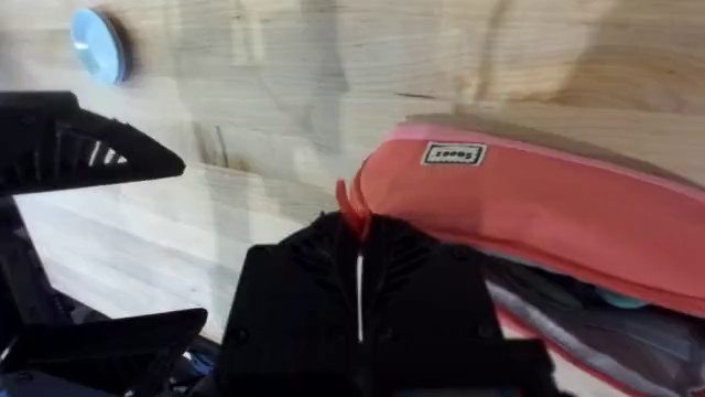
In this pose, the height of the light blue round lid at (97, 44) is 1.7 centimetres.
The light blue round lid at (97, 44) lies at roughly 43.8 centimetres from the camera.
